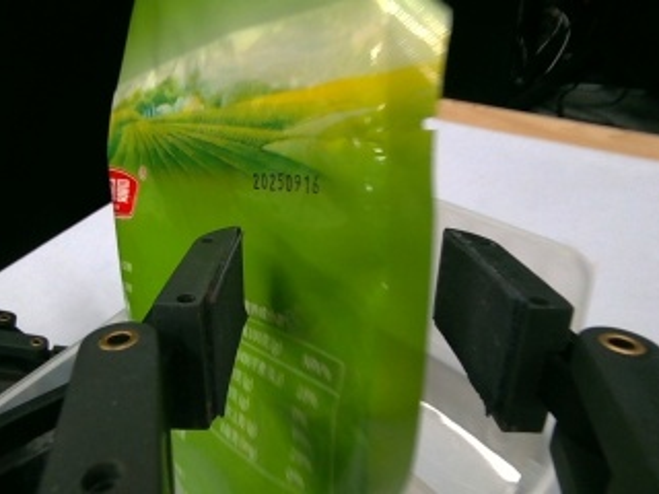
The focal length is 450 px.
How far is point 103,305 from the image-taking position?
0.298 metres

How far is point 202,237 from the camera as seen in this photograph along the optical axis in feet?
0.319

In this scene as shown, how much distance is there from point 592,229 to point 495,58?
133.1cm

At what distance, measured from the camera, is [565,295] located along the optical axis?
16.1cm

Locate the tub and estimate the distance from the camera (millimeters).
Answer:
[565, 272], 160 millimeters

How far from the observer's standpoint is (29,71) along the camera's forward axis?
75.5 cm

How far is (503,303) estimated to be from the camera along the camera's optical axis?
7.9cm

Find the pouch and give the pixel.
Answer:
(299, 237)

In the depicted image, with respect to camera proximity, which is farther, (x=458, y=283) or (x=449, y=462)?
(x=449, y=462)

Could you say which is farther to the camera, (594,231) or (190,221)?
(594,231)

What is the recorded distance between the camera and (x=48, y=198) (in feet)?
2.774

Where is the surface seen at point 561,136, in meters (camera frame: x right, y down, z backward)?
(0.197, -0.094, -0.394)

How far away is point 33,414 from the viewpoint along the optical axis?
2.55 inches

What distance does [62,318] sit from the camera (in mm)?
294

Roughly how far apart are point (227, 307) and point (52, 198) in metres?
0.940

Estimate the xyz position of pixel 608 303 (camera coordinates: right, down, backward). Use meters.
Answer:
(0.148, 0.030, -0.247)

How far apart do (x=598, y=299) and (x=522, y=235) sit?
4.51 inches

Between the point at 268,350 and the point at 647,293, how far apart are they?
225 millimetres

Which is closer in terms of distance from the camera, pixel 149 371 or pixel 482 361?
pixel 149 371
